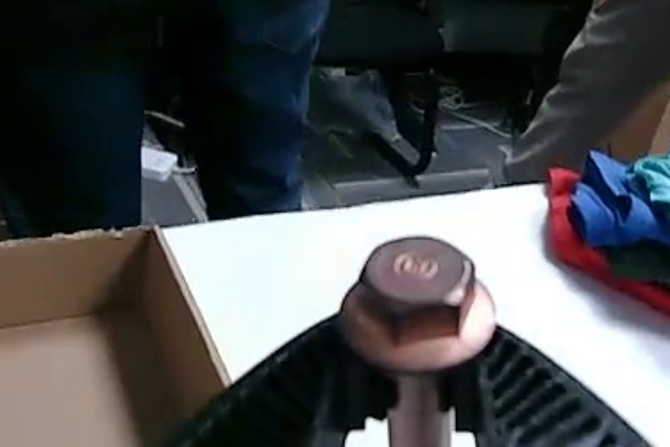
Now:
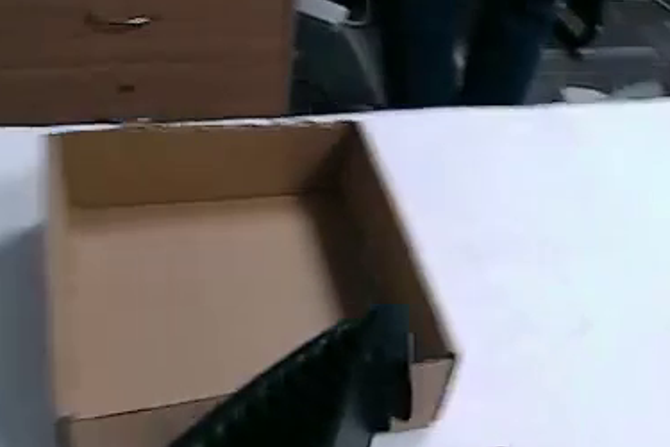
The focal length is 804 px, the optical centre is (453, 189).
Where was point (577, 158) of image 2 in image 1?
hidden
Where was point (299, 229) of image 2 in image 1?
[91, 351]
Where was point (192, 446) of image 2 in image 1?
on the gripper
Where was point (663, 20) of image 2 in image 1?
[495, 144]
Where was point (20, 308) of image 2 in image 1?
out of view
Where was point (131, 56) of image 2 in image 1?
out of view
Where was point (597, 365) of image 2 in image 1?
out of view
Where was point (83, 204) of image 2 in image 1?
out of view
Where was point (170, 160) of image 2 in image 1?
out of view
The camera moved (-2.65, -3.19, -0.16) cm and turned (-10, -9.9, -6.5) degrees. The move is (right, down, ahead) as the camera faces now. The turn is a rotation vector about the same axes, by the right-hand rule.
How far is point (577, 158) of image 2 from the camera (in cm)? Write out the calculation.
Match in image 1: hidden, so can't triangulate
Depth: about 53.9 cm
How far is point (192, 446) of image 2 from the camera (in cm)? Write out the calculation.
Match in image 1: it moves with the camera, so can't triangulate
Depth: about 9.4 cm
